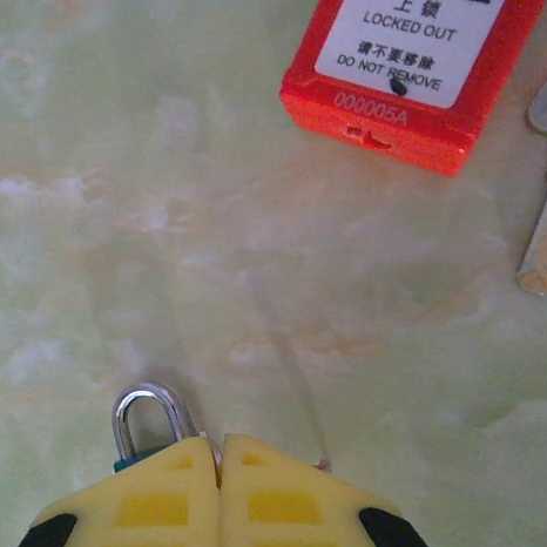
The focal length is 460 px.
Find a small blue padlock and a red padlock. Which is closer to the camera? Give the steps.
Small blue padlock: pixel (149, 391), depth ≈ 12.1 cm
Red padlock: pixel (405, 60), depth ≈ 8.4 cm
Comparison: 8.4 < 12.1
Closer to the camera: red padlock
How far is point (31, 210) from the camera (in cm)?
14.3
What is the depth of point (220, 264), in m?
0.12
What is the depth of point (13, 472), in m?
0.14
